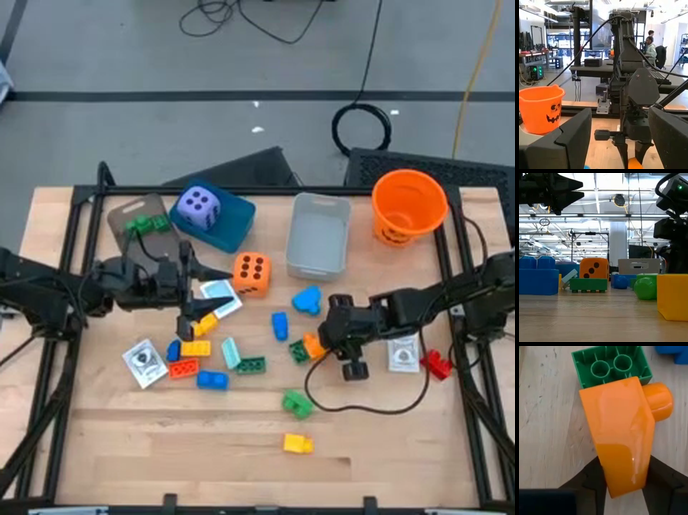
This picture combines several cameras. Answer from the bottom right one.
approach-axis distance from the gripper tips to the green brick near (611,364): 1.9 cm
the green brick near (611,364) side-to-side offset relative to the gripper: 0.7 cm to the left
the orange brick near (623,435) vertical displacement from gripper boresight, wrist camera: 2.6 cm up
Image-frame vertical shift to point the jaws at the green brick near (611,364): up
